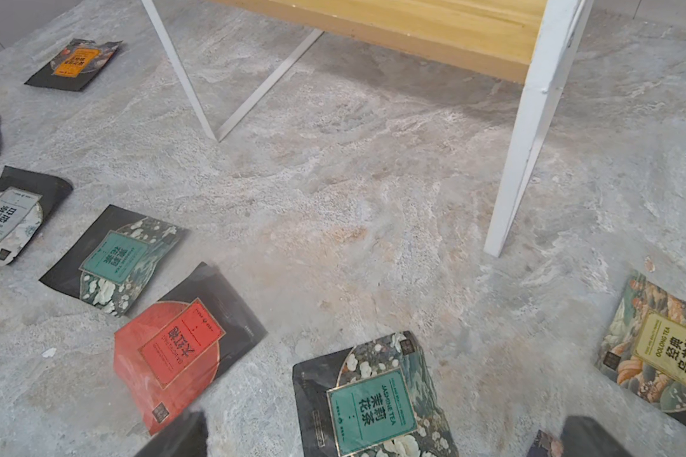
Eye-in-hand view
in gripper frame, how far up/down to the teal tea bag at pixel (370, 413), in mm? The gripper should go 152 millimetres down.
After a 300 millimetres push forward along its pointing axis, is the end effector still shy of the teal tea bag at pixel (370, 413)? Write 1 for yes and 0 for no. 0
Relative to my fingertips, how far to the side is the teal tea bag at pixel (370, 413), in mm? My estimate is 8 millimetres to the left.
